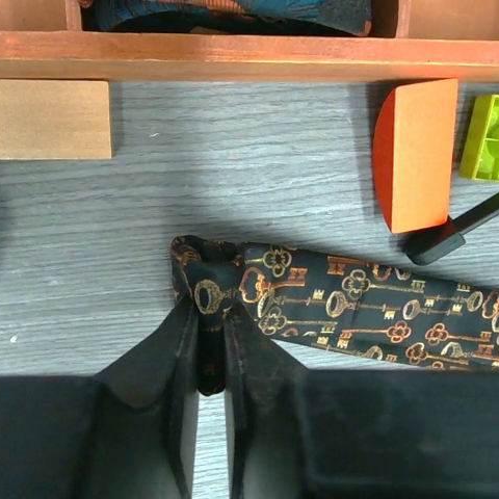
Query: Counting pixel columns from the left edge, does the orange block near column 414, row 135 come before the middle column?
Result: no
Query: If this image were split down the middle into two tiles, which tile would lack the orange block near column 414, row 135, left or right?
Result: left
